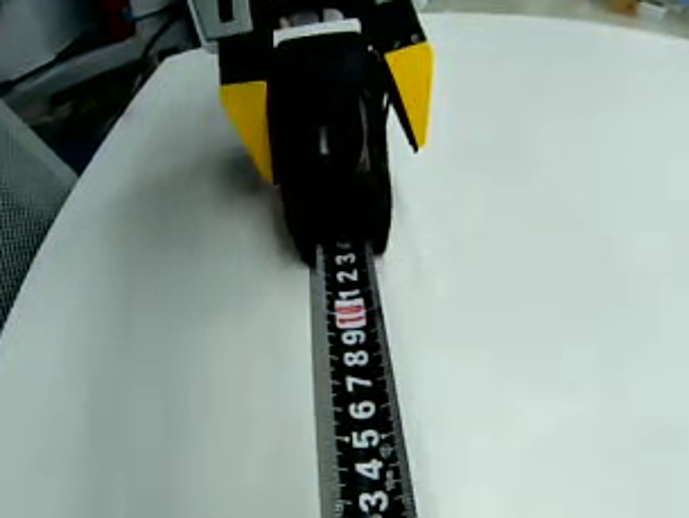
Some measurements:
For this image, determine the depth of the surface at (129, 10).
102.9 centimetres
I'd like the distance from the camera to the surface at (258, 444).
14.1 centimetres
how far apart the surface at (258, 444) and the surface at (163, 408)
4.0 centimetres
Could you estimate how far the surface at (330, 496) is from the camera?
12.7 centimetres
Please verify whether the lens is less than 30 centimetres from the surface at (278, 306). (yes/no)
yes
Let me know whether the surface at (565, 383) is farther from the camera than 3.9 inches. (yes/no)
yes
